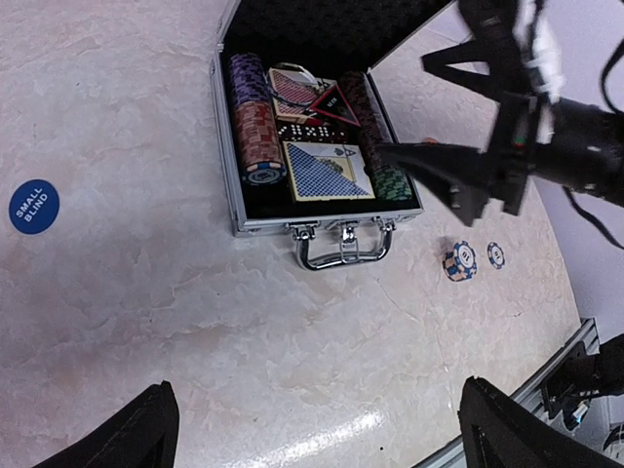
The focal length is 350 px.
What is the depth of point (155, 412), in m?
0.081
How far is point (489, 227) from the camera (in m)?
0.471
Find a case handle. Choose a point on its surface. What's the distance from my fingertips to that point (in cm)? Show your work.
Where the fingertips would meet: pixel (317, 404), depth ~ 9.4 cm
Case handle: pixel (349, 255), depth ~ 32.6 cm
Forward = object depth - fingertip depth = 32.6 - 9.4 = 23.2 cm
Right of the fingertips ~ 3.3 cm
Down from the fingertips ~ -3.0 cm
Total distance = sqrt(forward**2 + right**2 + down**2) = sqrt(23.2**2 + 3.3**2 + (-3.0)**2) = 23.6 cm
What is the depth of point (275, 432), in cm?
24.8
